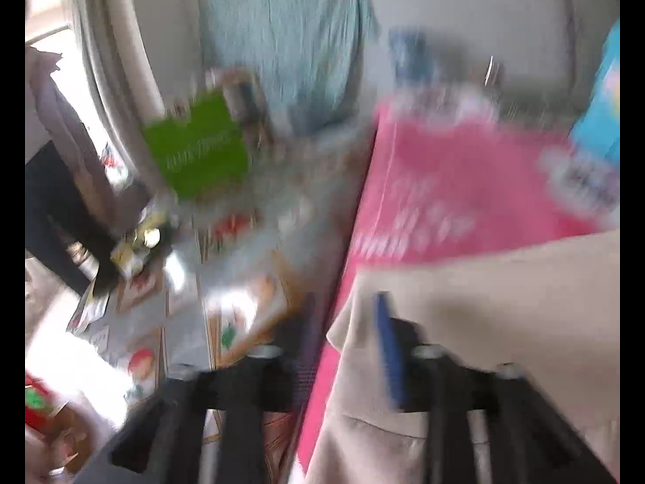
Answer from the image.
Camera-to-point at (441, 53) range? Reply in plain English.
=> 1.348 m, roughly.
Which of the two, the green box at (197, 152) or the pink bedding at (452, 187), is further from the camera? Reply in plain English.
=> The green box is deeper.
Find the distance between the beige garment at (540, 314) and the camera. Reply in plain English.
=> 0.127 m, roughly.
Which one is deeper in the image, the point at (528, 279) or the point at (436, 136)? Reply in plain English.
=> The point at (436, 136) lies farther out.
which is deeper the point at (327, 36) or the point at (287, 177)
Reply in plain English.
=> Farther: the point at (327, 36)
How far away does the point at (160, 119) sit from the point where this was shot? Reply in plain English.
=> The depth is 0.517 m.
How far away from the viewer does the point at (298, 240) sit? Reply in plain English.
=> Looks like 0.340 m.
